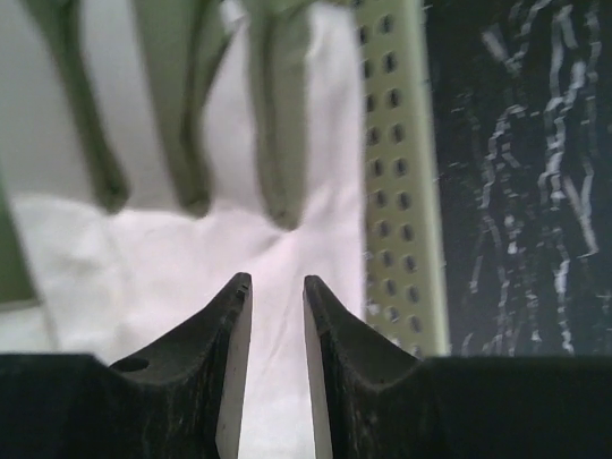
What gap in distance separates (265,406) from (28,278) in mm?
123

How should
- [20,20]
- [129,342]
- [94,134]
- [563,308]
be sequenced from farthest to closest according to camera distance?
[563,308] → [129,342] → [94,134] → [20,20]

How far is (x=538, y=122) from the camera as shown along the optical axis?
343 millimetres

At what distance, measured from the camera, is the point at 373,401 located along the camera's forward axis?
48 mm

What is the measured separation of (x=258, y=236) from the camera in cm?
18.8

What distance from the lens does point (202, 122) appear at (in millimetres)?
161

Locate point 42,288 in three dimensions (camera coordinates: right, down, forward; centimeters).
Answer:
(-10.0, 2.2, 16.2)

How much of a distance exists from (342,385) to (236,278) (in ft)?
0.287

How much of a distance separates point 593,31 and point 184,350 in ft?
1.360

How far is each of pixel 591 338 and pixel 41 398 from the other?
1.555 ft

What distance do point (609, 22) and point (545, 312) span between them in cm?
23.9

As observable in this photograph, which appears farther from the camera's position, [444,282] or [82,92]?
[444,282]

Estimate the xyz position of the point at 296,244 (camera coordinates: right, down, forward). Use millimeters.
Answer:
(-4, 6, 197)

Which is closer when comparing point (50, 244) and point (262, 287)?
point (50, 244)

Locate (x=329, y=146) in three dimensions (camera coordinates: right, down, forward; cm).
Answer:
(0.9, -3.3, 18.0)

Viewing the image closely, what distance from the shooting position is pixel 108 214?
0.535 ft

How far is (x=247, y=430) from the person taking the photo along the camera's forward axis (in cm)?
20.6

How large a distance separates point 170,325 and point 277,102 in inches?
3.99

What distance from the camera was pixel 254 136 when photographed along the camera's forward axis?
16.8 centimetres

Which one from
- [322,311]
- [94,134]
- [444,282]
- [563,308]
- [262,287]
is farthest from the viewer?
[563,308]

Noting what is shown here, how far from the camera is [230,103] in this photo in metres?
0.162

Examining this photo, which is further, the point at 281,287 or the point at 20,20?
the point at 281,287

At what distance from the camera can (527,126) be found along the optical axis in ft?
1.106
